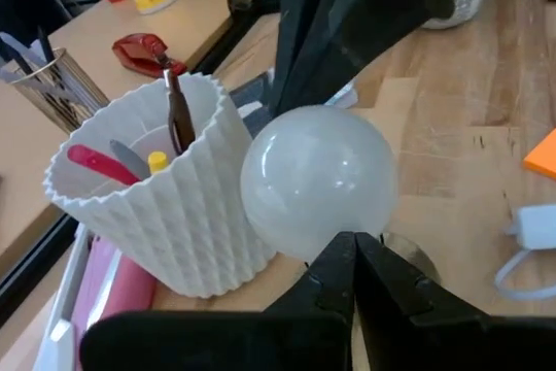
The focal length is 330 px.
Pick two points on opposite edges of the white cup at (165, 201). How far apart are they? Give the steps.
Actual span ≈ 10.9 cm
Edges: (126, 255), (236, 108)
Span in pixels = √((236 - 126)² + (255 - 108)²) = 184 px
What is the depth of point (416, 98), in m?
0.334
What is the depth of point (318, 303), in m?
0.061
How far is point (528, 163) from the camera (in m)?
0.244
